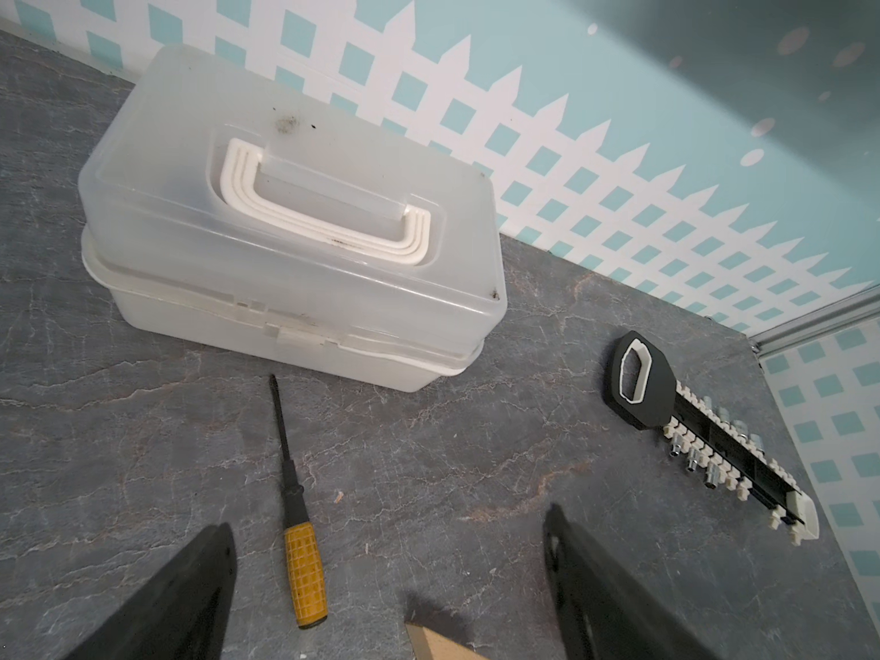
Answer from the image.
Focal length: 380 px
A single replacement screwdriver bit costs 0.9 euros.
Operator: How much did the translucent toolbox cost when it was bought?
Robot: The photo can't tell.
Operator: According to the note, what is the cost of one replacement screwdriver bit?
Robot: 0.9 euros
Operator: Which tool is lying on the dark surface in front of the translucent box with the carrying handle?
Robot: A screwdriver is lying in front of the box.
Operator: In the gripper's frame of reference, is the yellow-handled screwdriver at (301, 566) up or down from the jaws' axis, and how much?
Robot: On the wrist cam picture, the yellow-handled screwdriver at (301, 566) is away from where the fingers aim, vertically, by 0.146 m down.
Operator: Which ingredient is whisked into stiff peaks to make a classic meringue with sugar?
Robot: Egg whites
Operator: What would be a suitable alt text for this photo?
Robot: A robot gripper's view of a translucent toolbox, a screwdriver and a bit holder on a dark marbled surface.
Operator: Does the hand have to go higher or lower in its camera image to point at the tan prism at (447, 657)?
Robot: In the wrist camera image, pointing straight at the tan prism at (447, 657) requires the gripper to move down.
